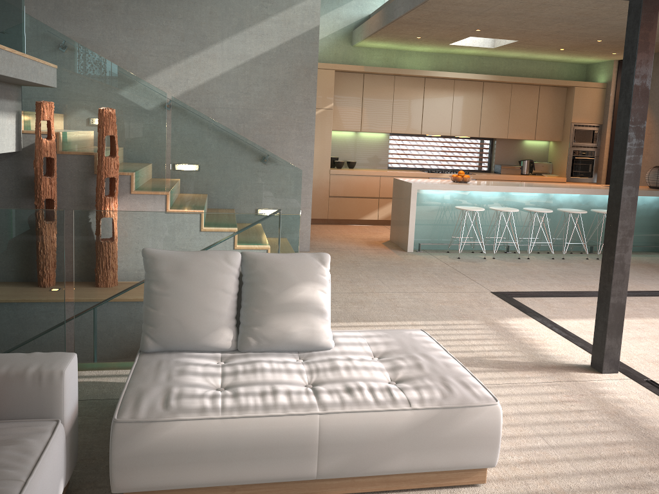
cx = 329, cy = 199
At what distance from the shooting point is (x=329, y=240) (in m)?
7.94

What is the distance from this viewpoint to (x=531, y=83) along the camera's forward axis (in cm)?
973

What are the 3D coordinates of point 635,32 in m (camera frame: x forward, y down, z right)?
(3.53, -1.04, 1.90)

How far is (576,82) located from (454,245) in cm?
420

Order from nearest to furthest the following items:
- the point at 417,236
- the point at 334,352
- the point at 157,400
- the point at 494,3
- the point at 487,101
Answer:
the point at 157,400 → the point at 334,352 → the point at 494,3 → the point at 417,236 → the point at 487,101

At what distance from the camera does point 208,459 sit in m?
2.18

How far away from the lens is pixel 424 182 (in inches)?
292

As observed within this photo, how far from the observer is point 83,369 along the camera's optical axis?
3.42 metres

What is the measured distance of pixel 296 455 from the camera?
2.24 metres

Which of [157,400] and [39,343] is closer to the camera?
[157,400]

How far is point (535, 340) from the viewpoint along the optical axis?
432 centimetres

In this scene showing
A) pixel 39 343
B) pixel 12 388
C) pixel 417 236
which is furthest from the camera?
pixel 417 236

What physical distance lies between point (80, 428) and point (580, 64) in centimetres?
1020

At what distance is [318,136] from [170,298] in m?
6.50

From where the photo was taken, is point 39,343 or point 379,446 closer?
point 379,446

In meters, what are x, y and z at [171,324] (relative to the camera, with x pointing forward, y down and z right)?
(2.73, 0.60, -0.76)

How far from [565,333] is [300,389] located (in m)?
2.89

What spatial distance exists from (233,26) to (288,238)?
3927 mm

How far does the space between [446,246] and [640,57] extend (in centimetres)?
441

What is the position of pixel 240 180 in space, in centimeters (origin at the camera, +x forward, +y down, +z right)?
(556, -18, -87)

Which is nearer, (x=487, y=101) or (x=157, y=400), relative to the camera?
(x=157, y=400)

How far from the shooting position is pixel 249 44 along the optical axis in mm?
6699

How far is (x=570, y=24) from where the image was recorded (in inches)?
275
